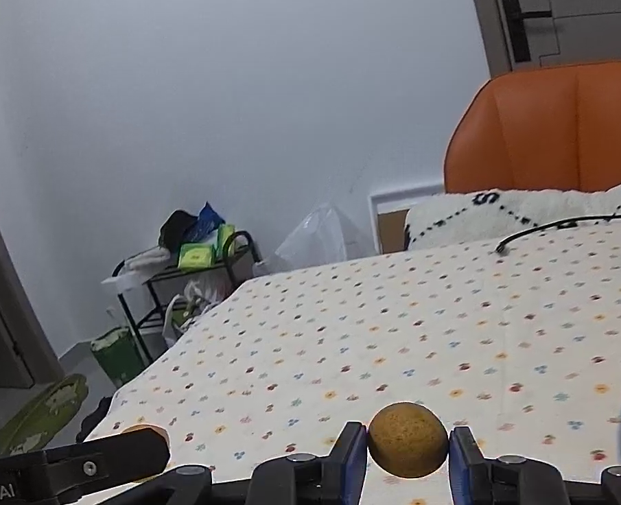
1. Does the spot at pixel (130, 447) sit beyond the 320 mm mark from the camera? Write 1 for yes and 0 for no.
0
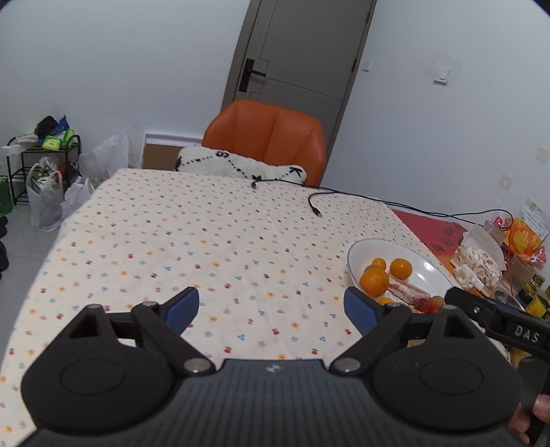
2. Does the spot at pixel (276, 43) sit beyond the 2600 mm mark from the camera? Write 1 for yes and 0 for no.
0
